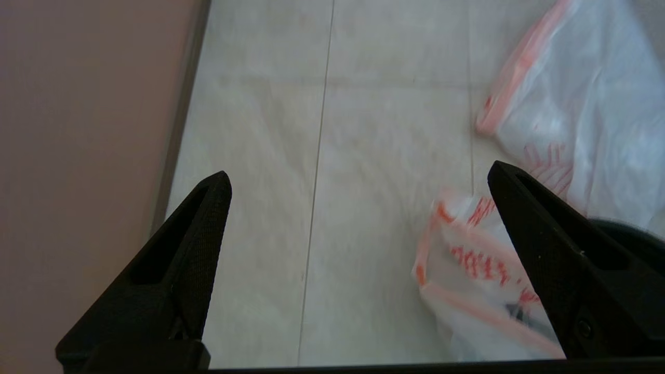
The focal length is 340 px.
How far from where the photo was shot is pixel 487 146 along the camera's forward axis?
0.69 metres

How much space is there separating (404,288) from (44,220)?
56.9 centimetres

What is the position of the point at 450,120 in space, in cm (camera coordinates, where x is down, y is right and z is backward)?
(-14.9, 24.9, -71.4)

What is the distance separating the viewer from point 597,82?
57.1 centimetres

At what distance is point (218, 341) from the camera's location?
2.022 feet

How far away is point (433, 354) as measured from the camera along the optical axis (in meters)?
0.58

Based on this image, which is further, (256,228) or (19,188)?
(256,228)

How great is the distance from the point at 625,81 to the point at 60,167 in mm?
894

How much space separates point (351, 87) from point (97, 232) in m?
0.56

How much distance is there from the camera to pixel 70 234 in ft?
1.67

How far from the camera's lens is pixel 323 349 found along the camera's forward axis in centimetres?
59.5

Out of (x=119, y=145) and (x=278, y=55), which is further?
(x=278, y=55)

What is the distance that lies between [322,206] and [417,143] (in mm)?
238

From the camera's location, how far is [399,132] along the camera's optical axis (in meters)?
0.71

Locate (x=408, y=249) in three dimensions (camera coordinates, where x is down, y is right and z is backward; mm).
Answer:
(109, 142, -631)

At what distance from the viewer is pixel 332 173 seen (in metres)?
0.69

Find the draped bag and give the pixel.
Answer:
(478, 291)
